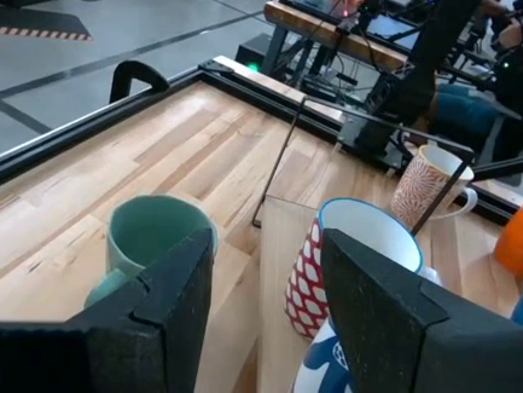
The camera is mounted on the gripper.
Horizontally, is the teal-green mug at (155, 219) on the left of the gripper?
(1) No (2) Yes
2
Measured directly from the gripper's fingertips, is the red-patterned mug at (350, 215) at most 0.3 m away?
(1) No (2) Yes
2
